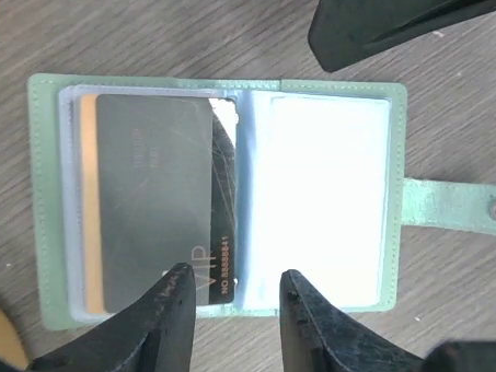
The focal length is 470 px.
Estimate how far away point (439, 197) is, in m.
0.22
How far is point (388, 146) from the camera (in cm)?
20.8
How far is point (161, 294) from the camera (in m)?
0.12
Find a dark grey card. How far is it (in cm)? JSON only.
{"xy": [154, 128], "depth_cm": 18.4}
